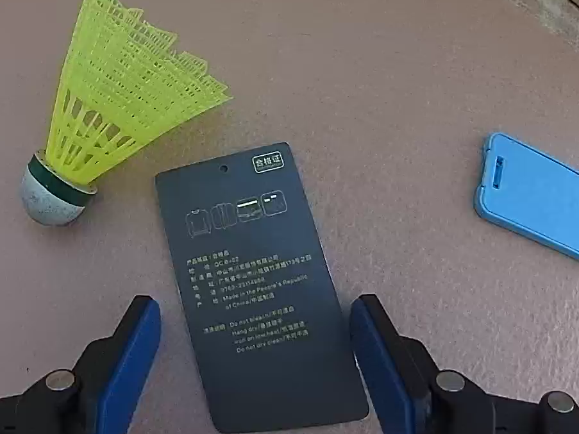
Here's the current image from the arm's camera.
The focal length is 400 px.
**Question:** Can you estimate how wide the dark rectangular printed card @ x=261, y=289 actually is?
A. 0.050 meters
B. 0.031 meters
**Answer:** A

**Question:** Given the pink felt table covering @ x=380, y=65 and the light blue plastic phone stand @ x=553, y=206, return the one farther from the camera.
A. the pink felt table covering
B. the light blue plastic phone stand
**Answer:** A

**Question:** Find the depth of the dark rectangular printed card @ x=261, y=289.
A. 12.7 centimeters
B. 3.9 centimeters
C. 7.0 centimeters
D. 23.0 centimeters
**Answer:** A

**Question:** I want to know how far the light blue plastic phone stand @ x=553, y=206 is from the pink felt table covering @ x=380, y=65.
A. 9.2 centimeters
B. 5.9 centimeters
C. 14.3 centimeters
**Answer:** A

